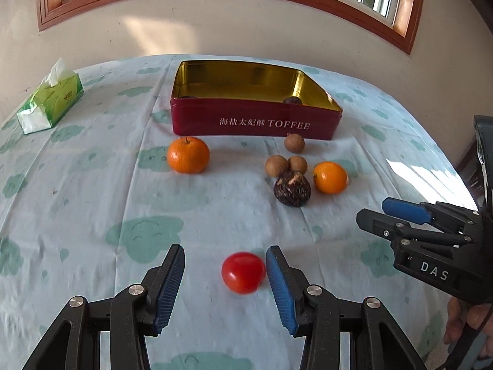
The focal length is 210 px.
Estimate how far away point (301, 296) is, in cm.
7.1
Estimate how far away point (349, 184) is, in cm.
22.3
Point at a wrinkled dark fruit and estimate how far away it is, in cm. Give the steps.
Pixel: (291, 186)
Opposite edges: (278, 200), (306, 179)
Span in pixels = sqrt((306 - 278)**2 + (200 - 179)**2) = 35 px
Actual span ~ 3.3 cm
Depth = focal length * actual span / span in pixels = 210 * 3.3 / 35 = 19.8 cm
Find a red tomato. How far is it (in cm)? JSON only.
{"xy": [242, 269], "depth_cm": 13.0}
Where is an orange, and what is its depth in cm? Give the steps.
Pixel: (188, 154)
Opposite edges: (167, 155), (209, 155)
Span in pixels = 209 - 167 = 42 px
Actual span ~ 4.2 cm
Depth = focal length * actual span / span in pixels = 210 * 4.2 / 42 = 21.0 cm
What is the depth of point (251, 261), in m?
0.134
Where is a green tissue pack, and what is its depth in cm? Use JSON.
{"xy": [60, 90], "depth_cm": 25.9}
